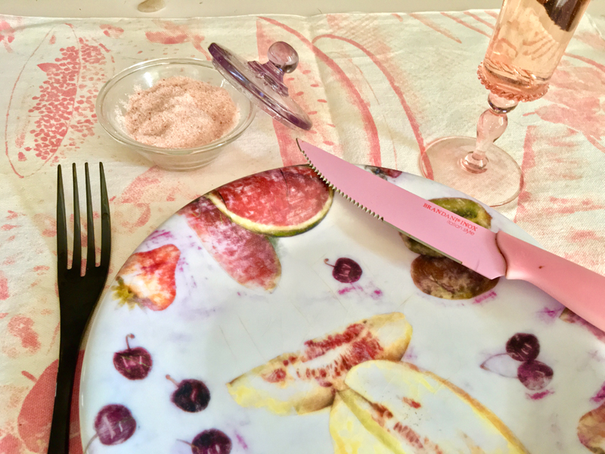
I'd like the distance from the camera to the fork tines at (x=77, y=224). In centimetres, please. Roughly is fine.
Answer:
28cm
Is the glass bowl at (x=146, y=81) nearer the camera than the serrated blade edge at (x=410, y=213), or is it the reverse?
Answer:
the serrated blade edge
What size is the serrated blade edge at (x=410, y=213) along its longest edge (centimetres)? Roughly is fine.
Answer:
11cm
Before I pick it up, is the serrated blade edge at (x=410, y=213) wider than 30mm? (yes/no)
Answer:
no
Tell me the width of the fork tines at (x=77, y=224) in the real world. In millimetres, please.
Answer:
25mm
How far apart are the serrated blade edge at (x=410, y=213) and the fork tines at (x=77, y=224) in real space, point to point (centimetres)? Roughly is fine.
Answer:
16cm
